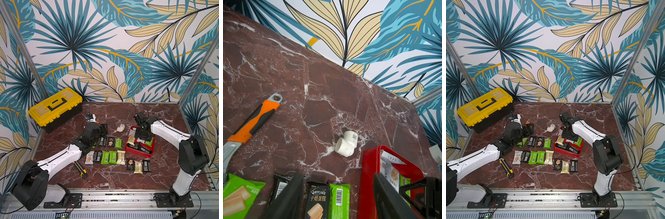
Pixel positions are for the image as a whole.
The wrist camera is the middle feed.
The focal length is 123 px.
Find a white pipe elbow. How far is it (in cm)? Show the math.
Pixel: (346, 144)
Edges: (341, 154), (353, 131)
Size in the image = √((353 − 341)² + (154 − 131)²) = 26 px
Actual size ≈ 6.2 cm
Distance = focal length × actual size ÷ size in the image = 123 × 6.2 ÷ 26 = 29.3 cm
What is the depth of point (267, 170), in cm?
21.5
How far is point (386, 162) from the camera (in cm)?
35.1
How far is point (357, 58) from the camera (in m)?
0.493
